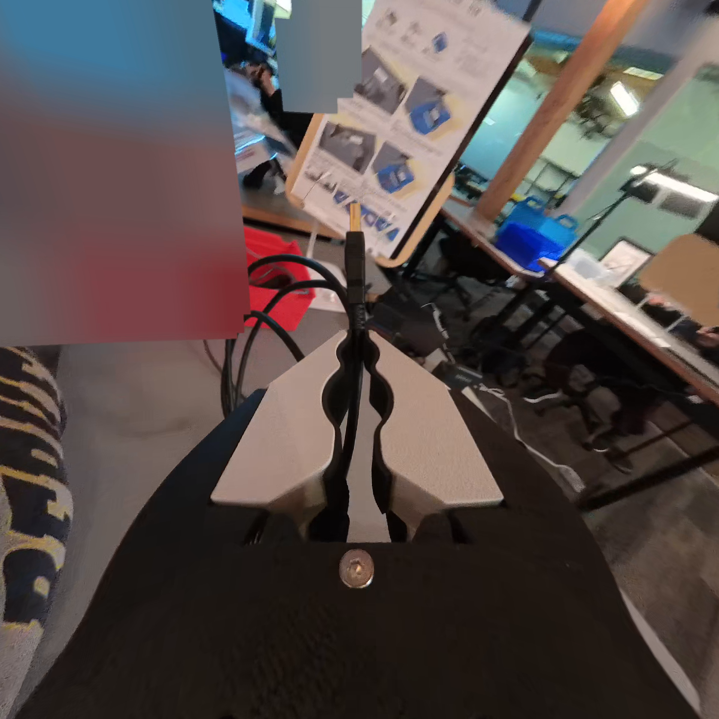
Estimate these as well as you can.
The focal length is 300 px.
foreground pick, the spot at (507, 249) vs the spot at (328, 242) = spot at (328, 242)
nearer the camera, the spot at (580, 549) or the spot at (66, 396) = spot at (580, 549)
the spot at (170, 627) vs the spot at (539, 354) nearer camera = spot at (170, 627)
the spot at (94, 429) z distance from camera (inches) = 14.2
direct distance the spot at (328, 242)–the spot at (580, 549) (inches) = 41.9
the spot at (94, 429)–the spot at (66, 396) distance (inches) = 2.4
